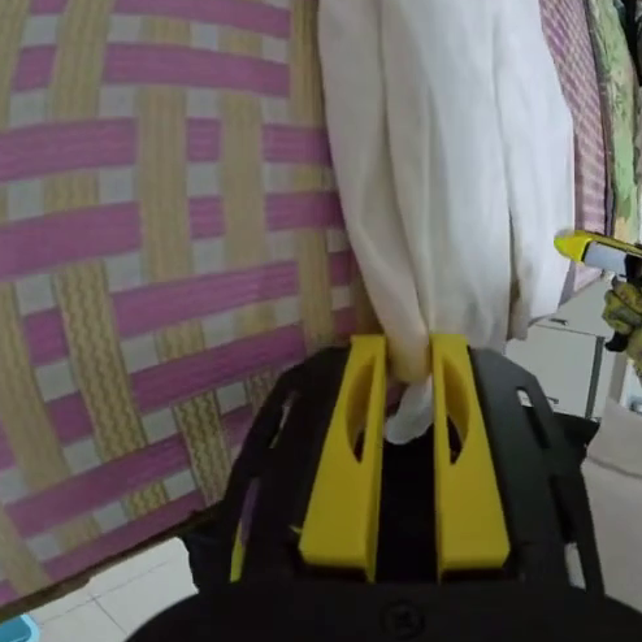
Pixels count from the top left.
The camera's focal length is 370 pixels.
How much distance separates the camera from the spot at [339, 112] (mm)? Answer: 152
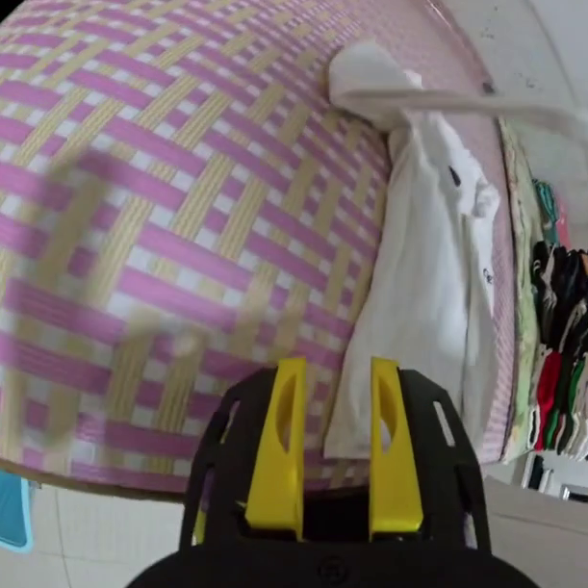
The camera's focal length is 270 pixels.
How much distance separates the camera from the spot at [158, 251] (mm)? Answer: 156
